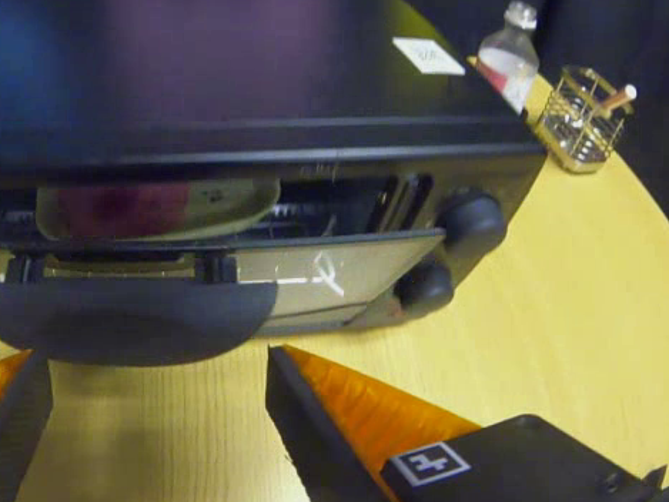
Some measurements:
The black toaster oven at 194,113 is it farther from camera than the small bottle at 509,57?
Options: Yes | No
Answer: No
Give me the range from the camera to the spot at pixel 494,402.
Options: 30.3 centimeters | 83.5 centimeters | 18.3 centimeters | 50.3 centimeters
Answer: 30.3 centimeters
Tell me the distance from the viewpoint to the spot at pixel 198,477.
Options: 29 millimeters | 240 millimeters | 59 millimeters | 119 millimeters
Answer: 240 millimeters
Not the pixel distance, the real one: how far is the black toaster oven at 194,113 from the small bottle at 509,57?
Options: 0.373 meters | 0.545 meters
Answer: 0.373 meters
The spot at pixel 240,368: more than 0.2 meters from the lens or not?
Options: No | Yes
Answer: Yes
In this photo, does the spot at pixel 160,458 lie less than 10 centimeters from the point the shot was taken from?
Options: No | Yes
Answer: No
